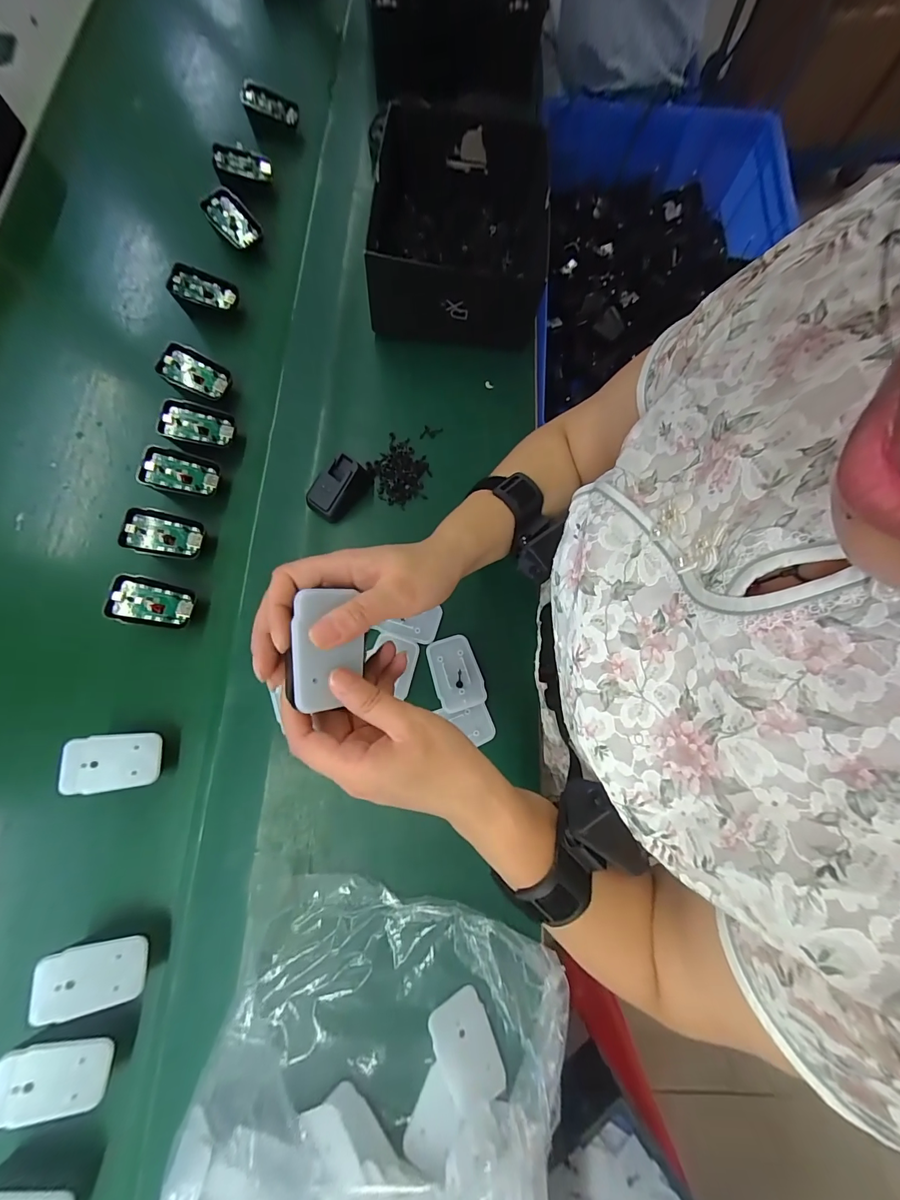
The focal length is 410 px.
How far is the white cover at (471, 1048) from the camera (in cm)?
32.3
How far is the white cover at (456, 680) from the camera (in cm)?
40.3
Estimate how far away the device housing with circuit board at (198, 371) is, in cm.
45.8
